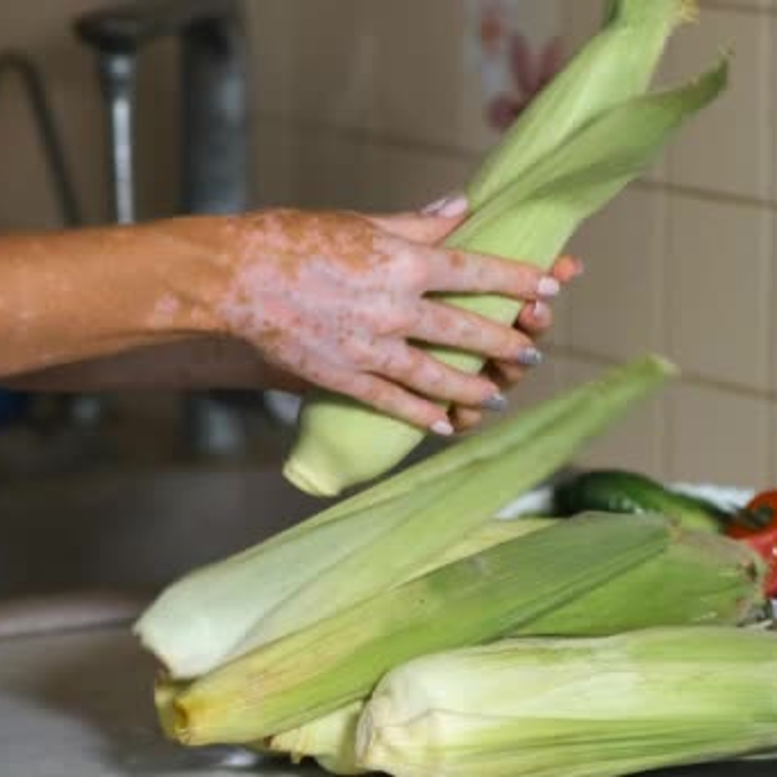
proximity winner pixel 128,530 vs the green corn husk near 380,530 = The green corn husk near 380,530.
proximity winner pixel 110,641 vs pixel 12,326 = Pixel 12,326.
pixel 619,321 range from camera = 267 centimetres.
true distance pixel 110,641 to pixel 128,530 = 72 centimetres.
